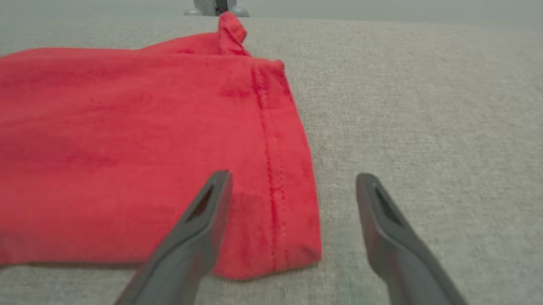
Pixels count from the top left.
> Find the depth of the spot at pixel (420, 118).
[A] 0.177 metres
[B] 0.338 metres
[A] 0.177 metres
> When you look at this picture and think about how far things are from the camera, which would you say is nearer, the spot at pixel (488, 153) or the spot at pixel (232, 273)?
[A] the spot at pixel (488, 153)
[B] the spot at pixel (232, 273)
[B] the spot at pixel (232, 273)
> Is the spot at pixel (83, 83) at less than 0.12 metres from the camera?
[A] No
[B] Yes
[A] No
> The spot at pixel (341, 186) nearer to the lens than the spot at pixel (162, 257)?
[A] Yes
[B] No
[B] No
> Could you estimate how far the spot at pixel (39, 66) is from the camera?
[A] 0.244 metres
[B] 0.162 metres
[B] 0.162 metres
> I'd like to know the distance between the spot at pixel (420, 118) and the spot at pixel (488, 153).
[A] 0.041 metres
[B] 0.024 metres
[C] 0.116 metres
[D] 0.069 metres
[A] 0.041 metres
> Kindly provide the distance between the spot at pixel (162, 257) and the spot at pixel (83, 83).
[A] 0.124 metres
[B] 0.080 metres
[A] 0.124 metres
